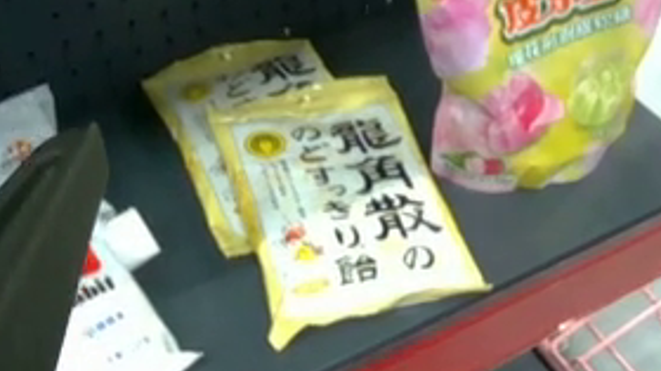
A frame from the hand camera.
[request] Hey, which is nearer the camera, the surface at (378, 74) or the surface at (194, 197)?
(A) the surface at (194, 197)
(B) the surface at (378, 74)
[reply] A
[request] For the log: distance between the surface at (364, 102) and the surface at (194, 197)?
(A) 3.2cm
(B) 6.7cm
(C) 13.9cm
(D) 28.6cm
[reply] C
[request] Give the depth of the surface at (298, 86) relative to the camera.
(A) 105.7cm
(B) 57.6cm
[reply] B
